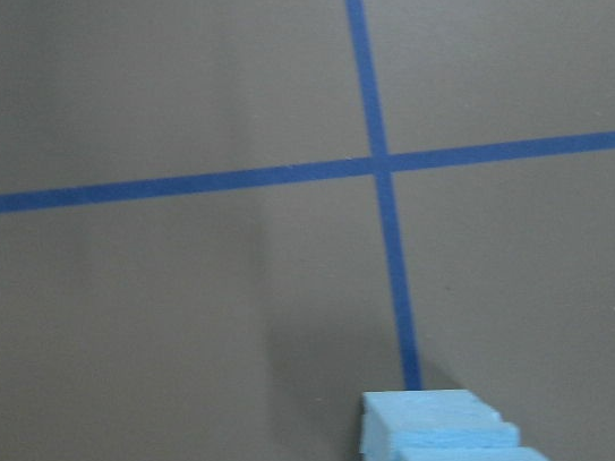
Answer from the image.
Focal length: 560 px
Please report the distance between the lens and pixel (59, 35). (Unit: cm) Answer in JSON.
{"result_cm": 30.1}

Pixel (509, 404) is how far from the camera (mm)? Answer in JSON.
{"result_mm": 286}

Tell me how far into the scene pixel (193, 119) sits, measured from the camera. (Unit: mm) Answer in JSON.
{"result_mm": 296}

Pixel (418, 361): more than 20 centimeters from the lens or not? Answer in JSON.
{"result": true}

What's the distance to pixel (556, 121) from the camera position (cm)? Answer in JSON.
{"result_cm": 29.4}

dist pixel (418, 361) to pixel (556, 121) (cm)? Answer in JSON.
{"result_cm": 15.2}

